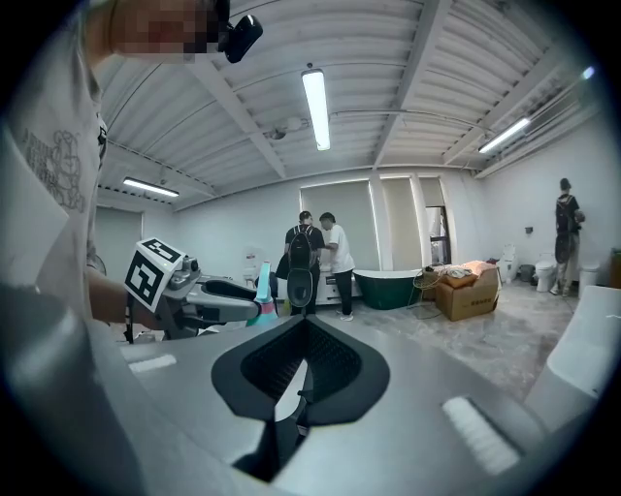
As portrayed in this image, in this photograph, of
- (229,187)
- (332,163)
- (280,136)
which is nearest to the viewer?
(280,136)

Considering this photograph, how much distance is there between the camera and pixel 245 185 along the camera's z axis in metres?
3.026

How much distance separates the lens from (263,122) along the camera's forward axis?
1.536m

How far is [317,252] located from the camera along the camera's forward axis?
1813 millimetres

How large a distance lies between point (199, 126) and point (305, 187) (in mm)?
2213

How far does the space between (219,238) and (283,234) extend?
65.81 inches

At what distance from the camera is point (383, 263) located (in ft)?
8.920

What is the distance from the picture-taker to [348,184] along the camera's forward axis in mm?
2992

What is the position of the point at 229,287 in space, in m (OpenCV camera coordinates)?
(-0.127, 0.067, 0.209)

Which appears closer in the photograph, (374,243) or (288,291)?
(288,291)

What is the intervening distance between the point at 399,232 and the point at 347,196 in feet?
4.383

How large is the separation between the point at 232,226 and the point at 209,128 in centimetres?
219.5

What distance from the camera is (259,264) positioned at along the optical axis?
3.070 m

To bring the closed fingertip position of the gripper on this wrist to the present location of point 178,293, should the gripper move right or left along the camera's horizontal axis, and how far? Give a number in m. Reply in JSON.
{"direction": "left", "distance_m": 0.152}

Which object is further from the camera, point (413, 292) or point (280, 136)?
point (413, 292)

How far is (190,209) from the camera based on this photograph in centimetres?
344.5

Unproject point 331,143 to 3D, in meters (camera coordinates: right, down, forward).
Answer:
(0.357, -1.704, 2.177)

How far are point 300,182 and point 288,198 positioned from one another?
0.430 m

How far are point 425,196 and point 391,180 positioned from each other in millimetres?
894

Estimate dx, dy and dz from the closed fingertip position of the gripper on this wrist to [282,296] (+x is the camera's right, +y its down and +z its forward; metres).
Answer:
(-0.527, 0.975, 2.639)

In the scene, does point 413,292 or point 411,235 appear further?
point 411,235

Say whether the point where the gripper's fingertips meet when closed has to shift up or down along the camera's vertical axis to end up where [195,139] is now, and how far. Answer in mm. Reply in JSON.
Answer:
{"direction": "up", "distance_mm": 1545}

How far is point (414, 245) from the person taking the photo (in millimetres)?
2753

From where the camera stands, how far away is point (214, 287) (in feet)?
0.648

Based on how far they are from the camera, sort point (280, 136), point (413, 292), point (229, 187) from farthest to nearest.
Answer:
point (229, 187) → point (413, 292) → point (280, 136)

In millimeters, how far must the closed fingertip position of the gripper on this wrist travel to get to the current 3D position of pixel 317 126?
1896

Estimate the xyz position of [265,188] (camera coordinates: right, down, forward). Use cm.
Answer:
(-102.1, -128.3, 314.5)
